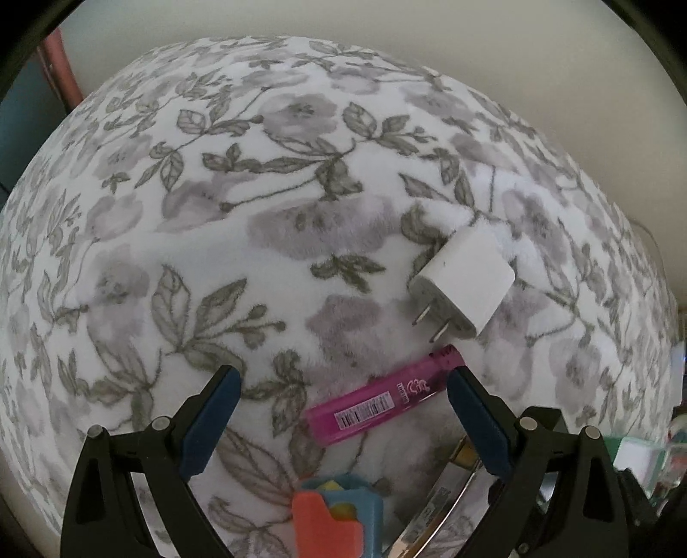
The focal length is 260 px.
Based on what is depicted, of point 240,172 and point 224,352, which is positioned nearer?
point 224,352

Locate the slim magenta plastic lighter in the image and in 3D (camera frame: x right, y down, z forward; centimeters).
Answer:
(384, 398), at (1.9, 4.6, 11.2)

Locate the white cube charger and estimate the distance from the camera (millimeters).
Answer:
(465, 281), 115 millimeters

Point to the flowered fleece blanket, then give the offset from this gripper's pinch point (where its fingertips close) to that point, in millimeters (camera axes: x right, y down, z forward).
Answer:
(257, 214), offset (-43, -76, -5)

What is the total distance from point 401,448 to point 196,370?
11.1 centimetres

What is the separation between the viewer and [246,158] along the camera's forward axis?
0.156 metres

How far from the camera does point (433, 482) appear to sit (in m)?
0.110

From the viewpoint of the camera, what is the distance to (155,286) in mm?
122

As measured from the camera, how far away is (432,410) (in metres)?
0.121

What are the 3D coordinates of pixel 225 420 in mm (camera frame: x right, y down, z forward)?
(-48, 51, 92)

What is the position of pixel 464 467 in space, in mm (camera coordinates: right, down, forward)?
(59, 83, 97)

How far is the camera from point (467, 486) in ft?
0.299

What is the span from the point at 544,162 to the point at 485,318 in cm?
23.2

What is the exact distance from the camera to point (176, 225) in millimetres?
137

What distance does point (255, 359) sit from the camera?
0.120 m

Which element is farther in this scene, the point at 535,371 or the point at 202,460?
the point at 535,371

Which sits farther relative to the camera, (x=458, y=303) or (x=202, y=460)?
(x=458, y=303)

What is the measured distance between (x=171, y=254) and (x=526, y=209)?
0.816ft

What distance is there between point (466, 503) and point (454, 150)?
0.820 ft

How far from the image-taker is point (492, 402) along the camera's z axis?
8.0cm
